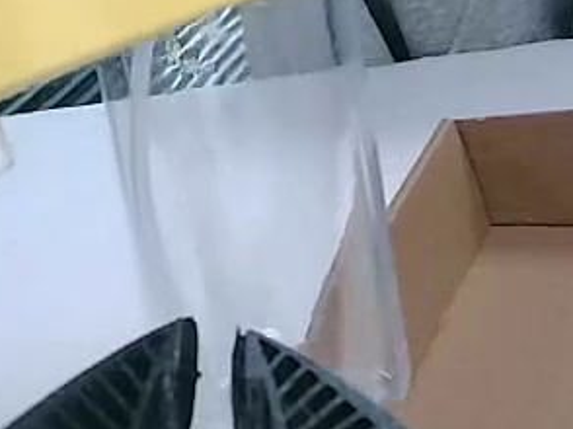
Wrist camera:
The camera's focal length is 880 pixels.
Question: Figure out the depth difference between the spot at pixel column 418, row 311 and the closer spot at pixel column 330, row 394
Answer: 20.2 cm

Question: What depth does the camera see the spot at pixel column 558, row 188 at?
Answer: 33.2 cm

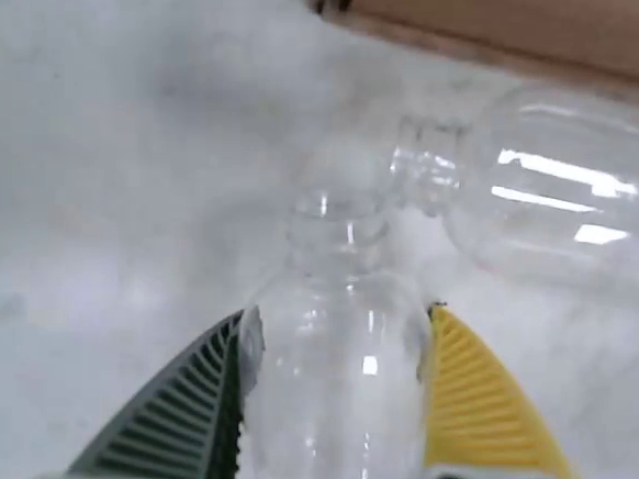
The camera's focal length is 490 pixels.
Question: What depth does the camera see the spot at pixel column 307, row 130 at?
Answer: 12.2 cm

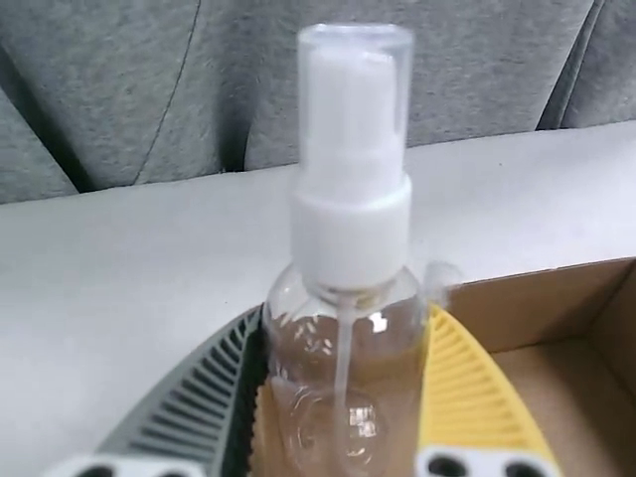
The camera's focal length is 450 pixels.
Question: What depth does the camera see the spot at pixel column 450, row 427 at?
Answer: 8.2 cm

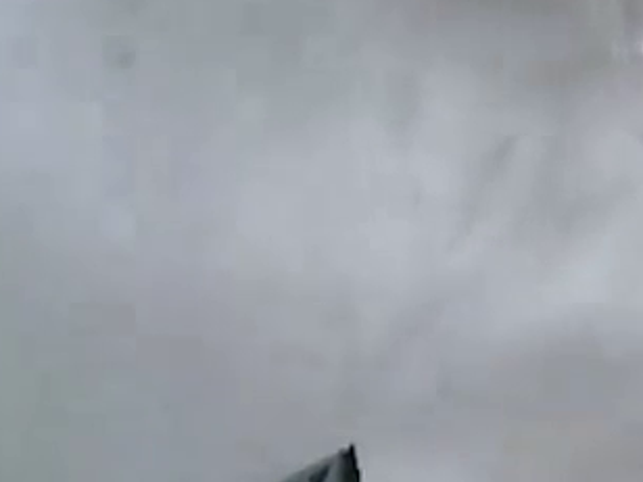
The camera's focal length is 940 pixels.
Question: What depth does the camera see the spot at pixel column 420, row 320 at?
Answer: 13.1 cm

